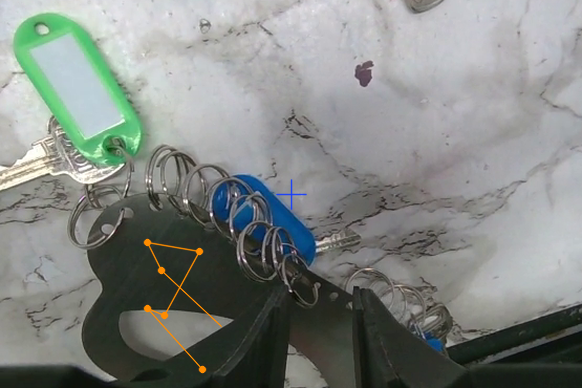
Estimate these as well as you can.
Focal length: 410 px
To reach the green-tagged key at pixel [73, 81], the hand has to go left.
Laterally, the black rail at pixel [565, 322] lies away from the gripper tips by 5.6 inches right.
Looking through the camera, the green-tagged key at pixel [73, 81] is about 5.2 inches away.
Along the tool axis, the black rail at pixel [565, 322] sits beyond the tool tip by 1.5 inches.
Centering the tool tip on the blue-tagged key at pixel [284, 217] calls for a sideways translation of 0.6 inches left.
